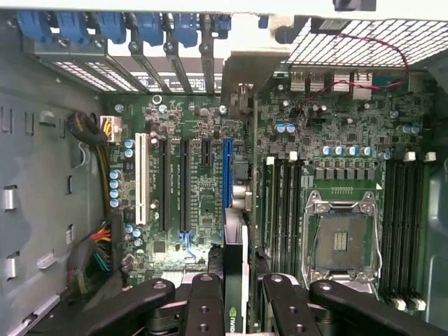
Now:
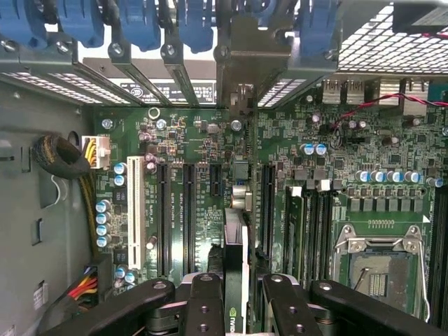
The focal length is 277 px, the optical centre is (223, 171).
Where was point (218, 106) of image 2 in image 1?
[208, 94]
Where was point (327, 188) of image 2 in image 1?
[295, 158]
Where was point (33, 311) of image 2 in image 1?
[65, 244]
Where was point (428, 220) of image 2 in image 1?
[380, 187]
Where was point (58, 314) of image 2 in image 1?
[83, 249]
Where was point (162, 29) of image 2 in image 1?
[164, 32]
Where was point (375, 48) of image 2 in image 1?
[318, 46]
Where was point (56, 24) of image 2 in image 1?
[94, 29]
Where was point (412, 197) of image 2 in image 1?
[367, 168]
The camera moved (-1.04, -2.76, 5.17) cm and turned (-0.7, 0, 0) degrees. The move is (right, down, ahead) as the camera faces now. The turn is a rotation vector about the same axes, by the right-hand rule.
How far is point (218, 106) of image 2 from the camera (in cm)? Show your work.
In image 1: (208, 94)
Lens distortion: small
Corrected for the turn = (208, 94) rotated by (0.7, 0, 0) degrees = (208, 90)
Disparity in y = 90 - 106 = -16 px
Pixels from centre = 90 - 171 = -81 px
Depth = (focal length · move down - pixels from centre · move ahead) / disparity = (277 · (-2.76) - (-81) · 5.17) / (-16) = (-764.52 - (-418.77)) / (-16) = -345.75 / (-16) = 21.6 cm
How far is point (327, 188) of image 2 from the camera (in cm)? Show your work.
In image 1: (295, 158)
Lens distortion: small
Corrected for the turn = (295, 158) rotated by (0.7, 0, 0) degrees = (295, 155)
Disparity in y = 155 - 188 = -33 px
Pixels from centre = 155 - 171 = -16 px
Depth = (focal length · move down - pixels from centre · move ahead) / disparity = (277 · (-2.76) - (-16) · 5.17) / (-33) = (-764.52 - (-82.72)) / (-33) = -681.8 / (-33) = 20.7 cm
